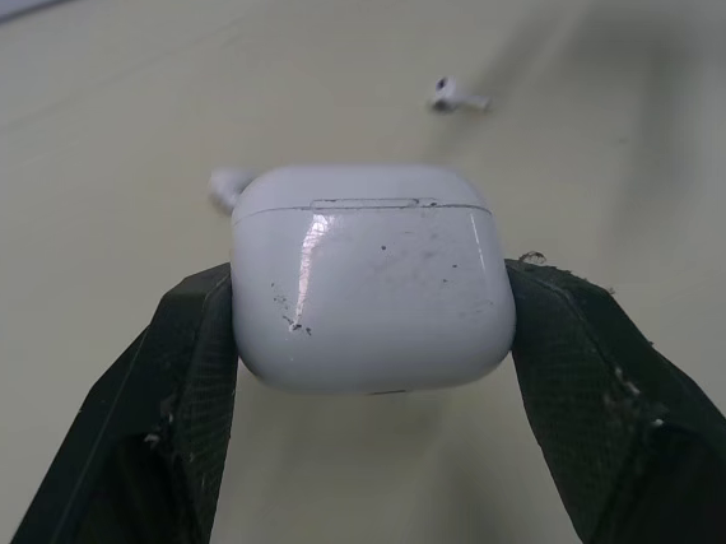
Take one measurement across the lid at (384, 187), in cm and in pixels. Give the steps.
Actual size ≈ 4.5 cm
Opposite edges: (241, 195), (470, 183)
Size in the image = √((470 − 241)² + (195 − 183)²) = 229 px
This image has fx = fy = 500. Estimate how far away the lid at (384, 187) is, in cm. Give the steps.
Depth = focal length × actual size ÷ size in the image = 500 × 4.5 ÷ 229 = 9.8 cm
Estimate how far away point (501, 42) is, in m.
0.309
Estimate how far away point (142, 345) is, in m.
0.069
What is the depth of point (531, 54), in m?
0.296
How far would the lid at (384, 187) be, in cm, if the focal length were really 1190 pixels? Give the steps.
Depth = focal length × actual size ÷ size in the image = 1190 × 4.5 ÷ 229 = 23.4 cm
